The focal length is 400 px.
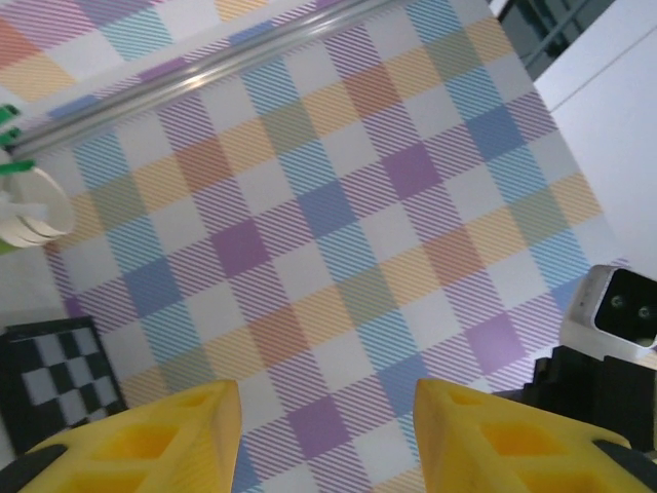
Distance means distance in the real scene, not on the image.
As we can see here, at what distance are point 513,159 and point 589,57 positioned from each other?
1.693 metres

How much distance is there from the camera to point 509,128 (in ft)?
2.510

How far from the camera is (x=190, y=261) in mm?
743

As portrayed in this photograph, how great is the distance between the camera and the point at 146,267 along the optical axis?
0.741 metres

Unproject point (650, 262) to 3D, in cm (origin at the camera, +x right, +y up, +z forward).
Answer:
(168.3, -7.5, 204.9)

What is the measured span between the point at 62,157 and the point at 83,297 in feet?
0.888

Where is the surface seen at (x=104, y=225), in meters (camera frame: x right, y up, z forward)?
(-0.408, 0.042, 0.749)

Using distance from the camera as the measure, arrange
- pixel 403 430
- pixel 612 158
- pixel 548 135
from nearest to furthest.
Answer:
pixel 403 430, pixel 548 135, pixel 612 158

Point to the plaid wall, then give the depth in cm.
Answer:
(339,205), 75.5 cm

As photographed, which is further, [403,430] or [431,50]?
[431,50]

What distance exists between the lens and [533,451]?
69mm

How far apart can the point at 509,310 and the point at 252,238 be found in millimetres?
491

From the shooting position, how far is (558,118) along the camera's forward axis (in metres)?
2.282

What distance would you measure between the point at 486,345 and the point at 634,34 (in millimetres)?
1779

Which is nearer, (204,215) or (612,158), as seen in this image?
(204,215)

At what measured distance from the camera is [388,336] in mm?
730

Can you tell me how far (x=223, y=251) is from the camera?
0.746 m

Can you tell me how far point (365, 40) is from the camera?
0.787 meters
